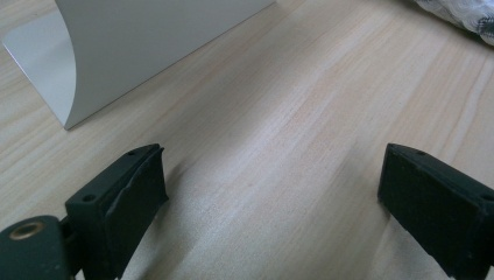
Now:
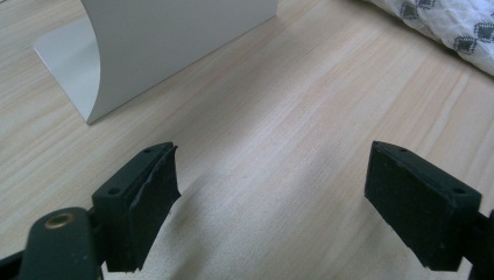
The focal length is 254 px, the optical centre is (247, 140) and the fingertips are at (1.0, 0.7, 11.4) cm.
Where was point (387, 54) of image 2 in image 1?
[401, 40]
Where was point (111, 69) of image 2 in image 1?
[87, 71]
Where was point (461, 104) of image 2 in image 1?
[489, 93]
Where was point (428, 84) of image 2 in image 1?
[449, 72]
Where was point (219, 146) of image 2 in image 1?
[219, 150]
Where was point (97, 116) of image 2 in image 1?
[76, 120]
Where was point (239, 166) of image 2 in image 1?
[243, 173]
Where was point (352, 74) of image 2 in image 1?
[364, 63]
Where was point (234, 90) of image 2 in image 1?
[234, 85]
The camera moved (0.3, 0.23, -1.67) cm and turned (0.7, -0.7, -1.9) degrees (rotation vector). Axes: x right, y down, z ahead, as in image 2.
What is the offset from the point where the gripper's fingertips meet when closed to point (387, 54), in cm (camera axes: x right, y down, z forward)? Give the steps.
Same point in image 1: (401, 40)
Lens distortion: small
Corrected for the turn = (401, 40) rotated by (-0.7, 0.7, 1.9) degrees = (408, 48)
Parallax in x = 408 − 387 = 21 px
Pixels from centre = 408 − 247 = 161 px
Depth = (focal length × move right − pixels from centre × move ahead) ÷ parallax = (254 × 0.3 − 161 × (-1.67)) ÷ 21 = (76.2 − (-268.87)) ÷ 21 = 345.07 ÷ 21 = 16.4 cm
Right of the camera = (x − centre x) × depth ÷ focal length = (387 − 247) × 16.4 ÷ 254 = 9.0 cm
Down from the camera = (y − centre y) × depth ÷ focal length = (54 − 140) × 16.4 ÷ 254 = -5.6 cm
Offset = (right, down, depth) − fingertips = (9.0, -5.6, 16.4) − (1.0, 0.7, 11.4) = (8.0, -6.3, 5.0) cm
Would the fingertips close on that exact spot? no
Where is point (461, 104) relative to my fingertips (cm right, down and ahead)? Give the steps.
Same point in image 1: (489, 93)
Lens distortion: small
Corrected for the turn = (489, 93) rotated by (-0.7, 0.7, 1.9) degrees = (496, 104)
Parallax in x = 496 − 461 = 35 px
Pixels from centre = 496 − 247 = 249 px
Depth = (focal length × move right − pixels from centre × move ahead) ÷ parallax = (254 × 0.3 − 249 × (-1.67)) ÷ 35 = (76.2 − (-415.83)) ÷ 35 = 492.03 ÷ 35 = 14.1 cm
Right of the camera ≈ 12.1 cm
Down from the camera ≈ -2.0 cm
Offset = (right, down, depth) − fingertips = (12.1, -2.0, 14.1) − (1.0, 0.7, 11.4) = (11.1, -2.7, 2.7) cm
Would the fingertips close on that exact spot? no
